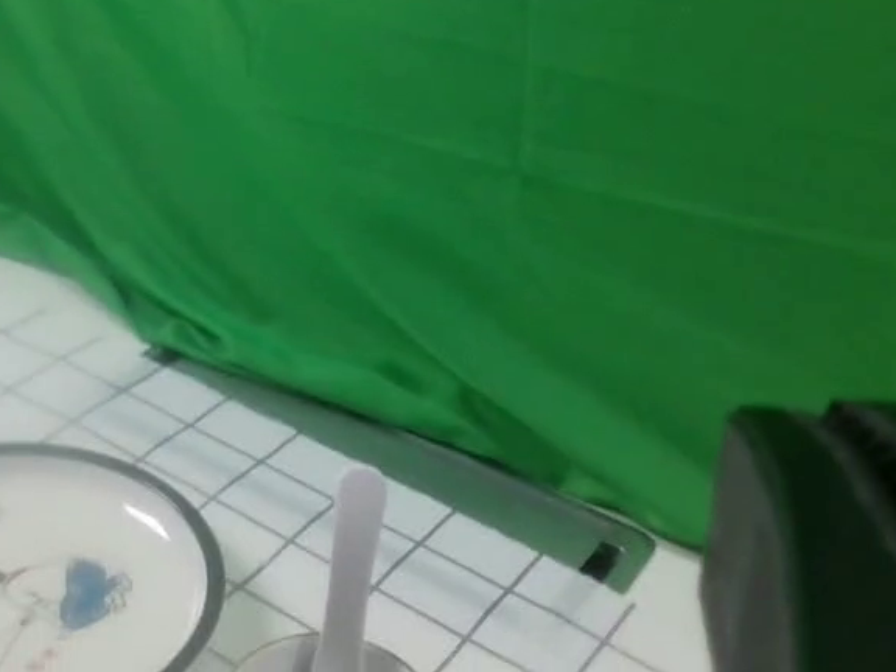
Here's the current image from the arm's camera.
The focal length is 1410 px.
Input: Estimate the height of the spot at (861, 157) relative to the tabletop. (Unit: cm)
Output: Approximately 21.1 cm
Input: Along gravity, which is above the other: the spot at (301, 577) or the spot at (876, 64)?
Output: The spot at (876, 64)
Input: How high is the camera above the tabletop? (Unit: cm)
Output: Approximately 43.0 cm
